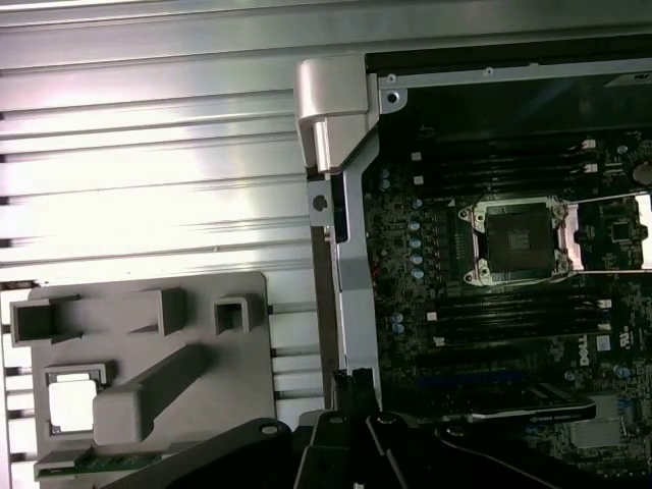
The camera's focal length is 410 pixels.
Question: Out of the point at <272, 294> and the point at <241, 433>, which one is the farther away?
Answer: the point at <272, 294>

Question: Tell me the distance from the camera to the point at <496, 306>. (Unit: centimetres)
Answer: 35.0 centimeters

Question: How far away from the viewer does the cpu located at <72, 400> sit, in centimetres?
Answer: 35.0 centimeters

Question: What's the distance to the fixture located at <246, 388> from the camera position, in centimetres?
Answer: 36.5 centimeters

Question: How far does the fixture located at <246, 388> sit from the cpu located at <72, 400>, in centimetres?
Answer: 15.0 centimeters

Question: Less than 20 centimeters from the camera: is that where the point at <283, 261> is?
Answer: no

